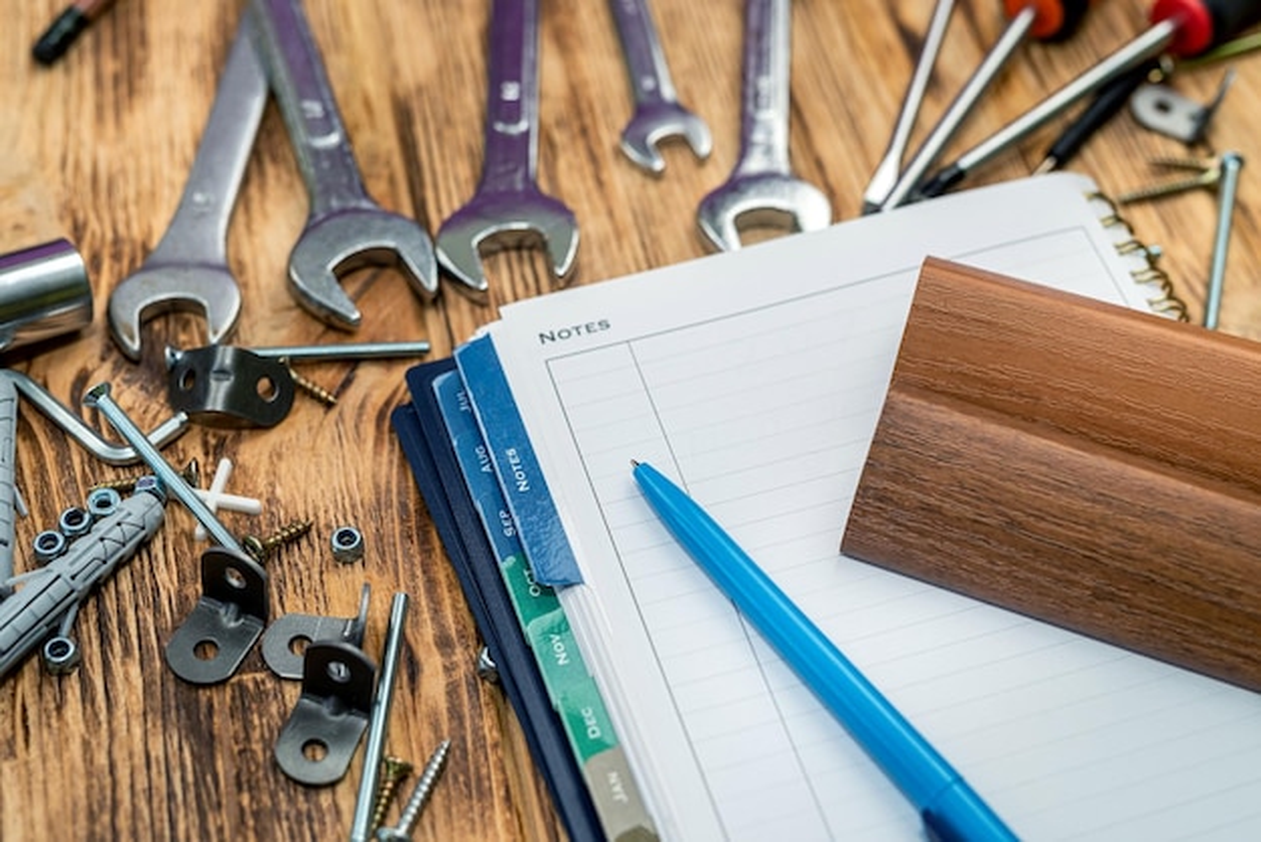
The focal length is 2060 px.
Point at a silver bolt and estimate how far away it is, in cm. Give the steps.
Position in the image: (1221, 234)
Edges: (1209, 329), (1233, 152)
Size in pixels = √((1233 − 1209)² + (329 − 152)²) = 179 px
True size ≈ 4.5 cm
Distance = focal length × true size / size in pixels = 2060 × 4.5 / 179 = 51.8 cm
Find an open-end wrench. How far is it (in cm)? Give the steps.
Position in the image: (202, 218)
Edges: (137, 359), (246, 33)
Size in pixels = √((246 − 137)² + (359 − 33)²) = 344 px
True size ≈ 8.4 cm
Distance = focal length × true size / size in pixels = 2060 × 8.4 / 344 = 50.3 cm
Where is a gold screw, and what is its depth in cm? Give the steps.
Position in the image: (129, 482)
Edges: (91, 488), (200, 472)
Size in pixels = √((200 − 91)² + (488 − 472)²) = 110 px
True size ≈ 2.5 cm
Distance = focal length × true size / size in pixels = 2060 × 2.5 / 110 = 46.8 cm
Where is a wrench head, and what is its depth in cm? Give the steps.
Position in the image: (353, 252)
Edges: (289, 276), (428, 238)
Size in pixels = √((428 − 289)² + (276 − 238)²) = 144 px
True size ≈ 3.5 cm
Distance = focal length × true size / size in pixels = 2060 × 3.5 / 144 = 50.1 cm
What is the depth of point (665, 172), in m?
0.53
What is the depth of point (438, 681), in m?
0.44
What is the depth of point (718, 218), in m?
0.51
